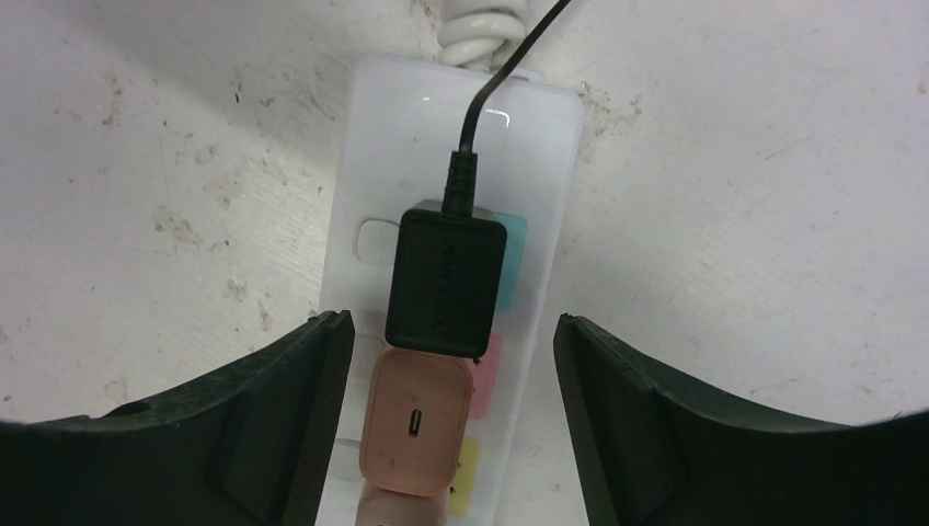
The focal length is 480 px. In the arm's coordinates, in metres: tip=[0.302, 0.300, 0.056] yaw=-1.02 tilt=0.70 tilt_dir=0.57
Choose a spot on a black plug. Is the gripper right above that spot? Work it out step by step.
Black plug: at (449, 241)
Going straight down, the gripper lands at: (451, 320)
Offset right in the image ≈ 0.001 m
Offset up in the image ≈ 0.029 m
Image right, in the arm's axes = (cos(yaw), sin(yaw)) = (cos(-1.02), sin(-1.02)) = (0.523, -0.852)
Image up, in the arm's axes = (-sin(yaw), cos(yaw)) = (0.852, 0.523)
Move = offset right * image right + offset up * image up = 0.001 * (0.523, -0.852) + 0.029 * (0.852, 0.523) = (0.025, 0.014) m
Target = tip + move = (0.302, 0.300) + (0.025, 0.014) = (0.327, 0.314) m
Length of the move = sqrt(0.025^2 + 0.014^2) = 0.029 m
Lined up (within 0.02 m)? 0.029 >= 0.02, so no
